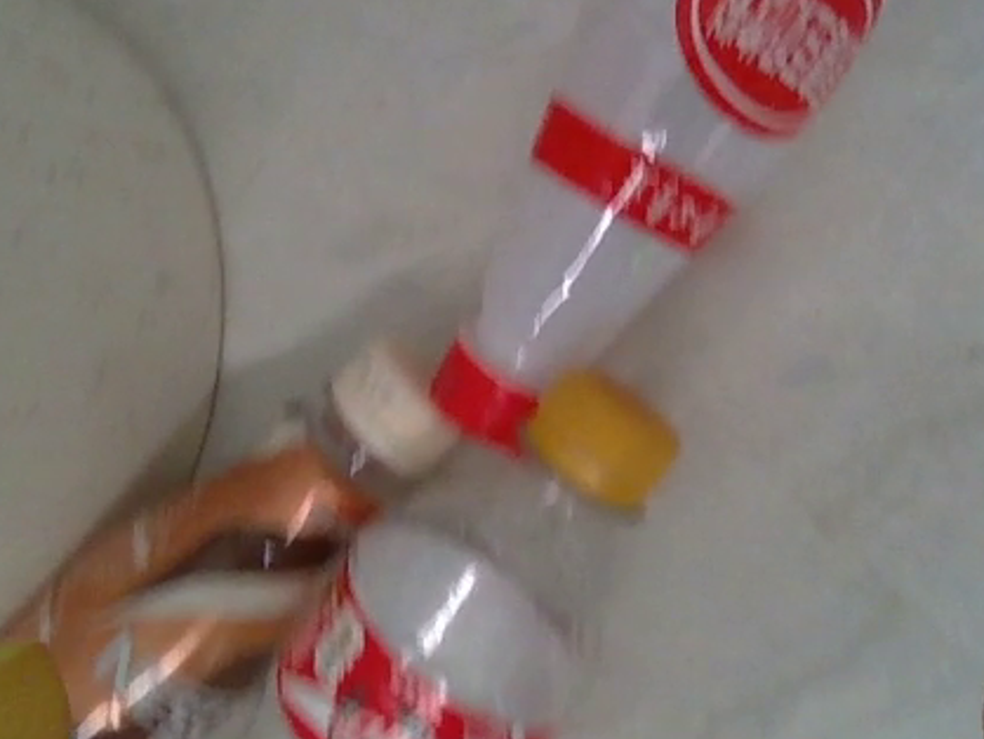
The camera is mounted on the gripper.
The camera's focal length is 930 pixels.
In the camera's image, would moving the red round label at <780, 1> straight to the left head it toward the yellow cap at <596, 431>?
A. yes
B. no
A
Which way would you flick the yellow cap at <596, 431>, left or right from the camera's view, to widen its gap to the red round label at <780, 1>?
A. right
B. left
B
Which side of the frame, right or left, holds the white-labelled bottle at <712, 52>?
A. left
B. right
B
If a gradient fades the image to black at its bottom edge, which of the yellow cap at <596, 431> or the red round label at <780, 1> would be dimmed more?
A. the yellow cap
B. the red round label
A
Laying a cloth over one half of the frame, left or right, which half leaves the white-labelled bottle at <712, 52> covered?
A. right
B. left
A
